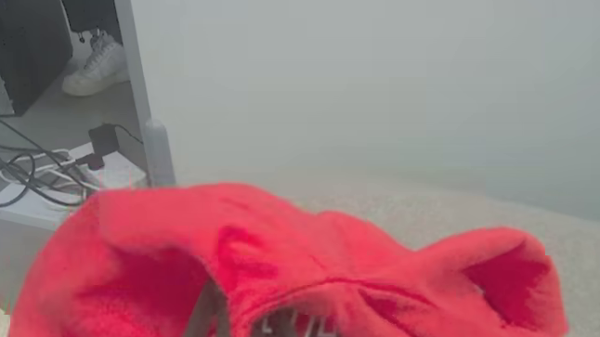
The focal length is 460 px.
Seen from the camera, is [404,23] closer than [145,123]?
Yes

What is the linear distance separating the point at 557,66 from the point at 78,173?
3.053 feet

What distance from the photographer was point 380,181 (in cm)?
39.8

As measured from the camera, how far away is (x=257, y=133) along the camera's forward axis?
0.70 m

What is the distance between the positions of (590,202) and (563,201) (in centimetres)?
3.0

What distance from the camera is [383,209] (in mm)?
351

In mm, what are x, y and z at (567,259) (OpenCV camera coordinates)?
(170, 58, 301)

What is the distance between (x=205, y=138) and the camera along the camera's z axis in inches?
28.95

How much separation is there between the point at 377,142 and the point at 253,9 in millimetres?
235

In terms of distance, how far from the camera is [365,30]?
0.58m

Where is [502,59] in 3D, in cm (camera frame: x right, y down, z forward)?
(22.2, -11.7, 55.8)

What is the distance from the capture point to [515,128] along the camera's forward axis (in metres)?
0.59

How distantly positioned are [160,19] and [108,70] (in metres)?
0.94

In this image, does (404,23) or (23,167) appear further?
(23,167)

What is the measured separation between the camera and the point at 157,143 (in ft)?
2.51

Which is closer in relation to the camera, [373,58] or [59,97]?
[373,58]

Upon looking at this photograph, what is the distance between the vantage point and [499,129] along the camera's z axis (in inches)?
23.44
